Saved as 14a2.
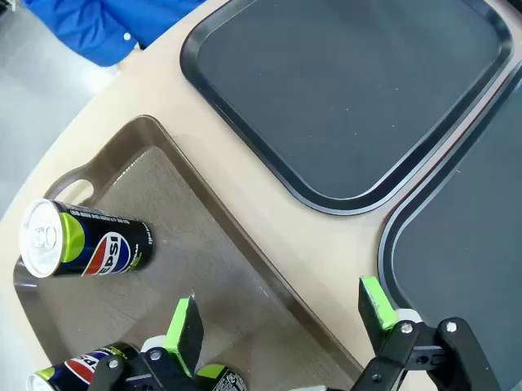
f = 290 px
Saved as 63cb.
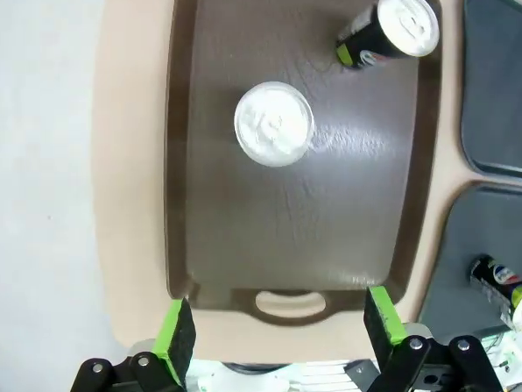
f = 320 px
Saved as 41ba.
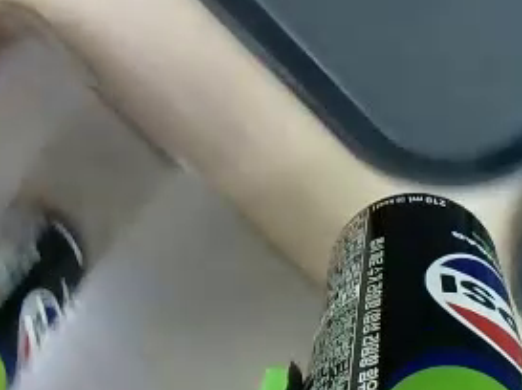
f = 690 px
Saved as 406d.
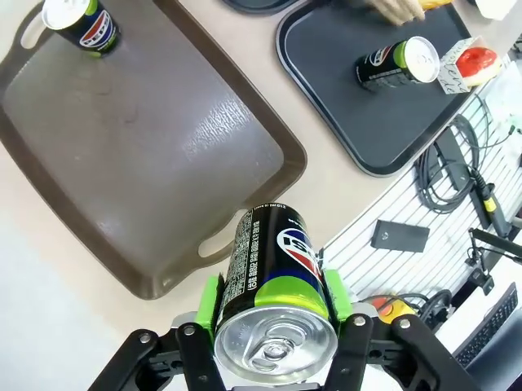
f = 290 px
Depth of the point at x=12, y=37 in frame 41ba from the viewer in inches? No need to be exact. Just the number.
11
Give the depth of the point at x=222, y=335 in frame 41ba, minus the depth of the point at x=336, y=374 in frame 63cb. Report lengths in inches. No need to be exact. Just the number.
-11
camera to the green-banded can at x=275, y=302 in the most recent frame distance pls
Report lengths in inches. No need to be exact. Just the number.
4
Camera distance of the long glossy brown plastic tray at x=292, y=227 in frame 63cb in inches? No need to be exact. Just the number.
14
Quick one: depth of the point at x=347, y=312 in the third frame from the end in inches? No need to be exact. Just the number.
15
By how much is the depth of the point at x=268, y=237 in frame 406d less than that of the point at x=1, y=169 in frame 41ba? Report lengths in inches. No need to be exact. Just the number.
6
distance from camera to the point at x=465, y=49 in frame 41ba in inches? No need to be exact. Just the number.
10
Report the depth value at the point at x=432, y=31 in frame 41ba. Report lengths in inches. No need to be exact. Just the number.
10
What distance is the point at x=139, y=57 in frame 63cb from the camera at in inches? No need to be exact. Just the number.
12
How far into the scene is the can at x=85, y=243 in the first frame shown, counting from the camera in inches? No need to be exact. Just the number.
6
